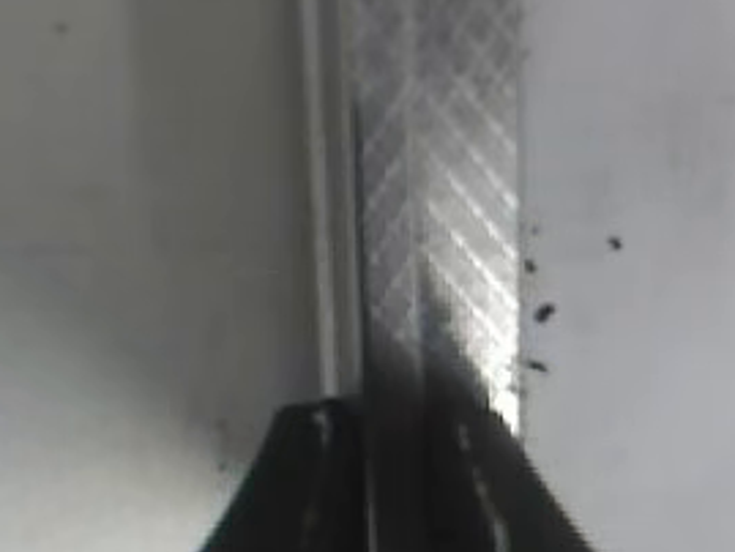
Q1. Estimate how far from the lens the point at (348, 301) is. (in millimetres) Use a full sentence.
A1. The point at (348, 301) has a depth from the camera of 115 mm.

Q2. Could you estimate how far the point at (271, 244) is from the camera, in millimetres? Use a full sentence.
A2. The point at (271, 244) has a depth from the camera of 120 mm.

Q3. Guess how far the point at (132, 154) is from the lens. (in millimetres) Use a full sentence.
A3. Measured from the camera, the point at (132, 154) is 114 mm away.

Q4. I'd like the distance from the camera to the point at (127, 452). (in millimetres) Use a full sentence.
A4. The camera is separated from the point at (127, 452) by 126 mm.

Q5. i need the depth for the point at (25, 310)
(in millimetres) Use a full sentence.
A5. The picture puts the point at (25, 310) at a depth of 118 mm.

